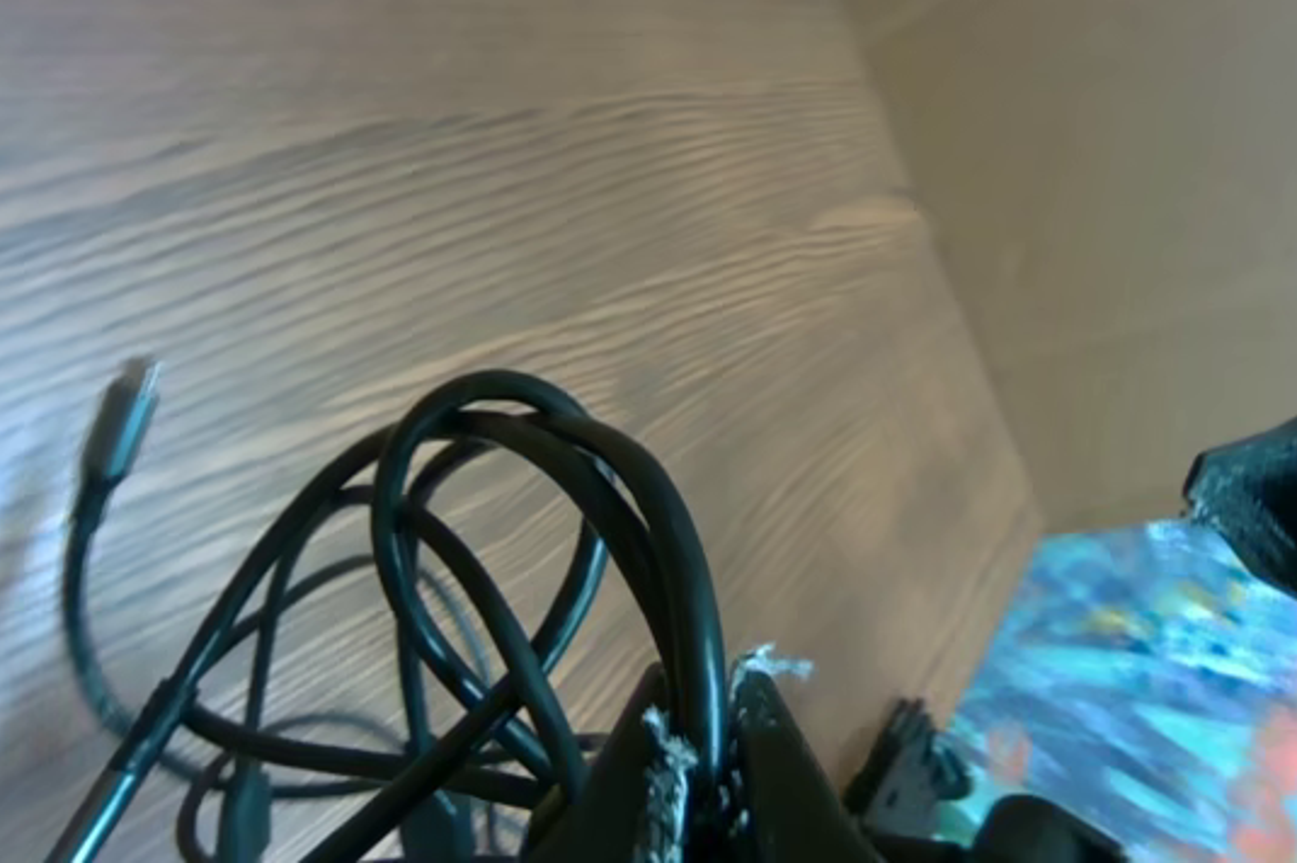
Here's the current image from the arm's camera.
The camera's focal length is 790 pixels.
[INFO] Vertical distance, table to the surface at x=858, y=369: 0 millimetres
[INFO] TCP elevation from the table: 268 millimetres
